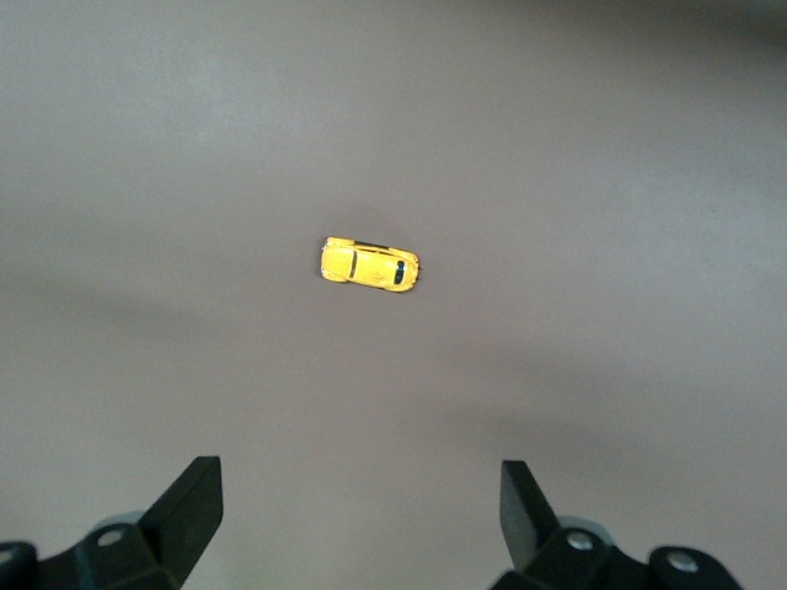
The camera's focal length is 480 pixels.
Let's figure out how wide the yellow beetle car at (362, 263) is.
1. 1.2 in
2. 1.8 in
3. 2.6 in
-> 2
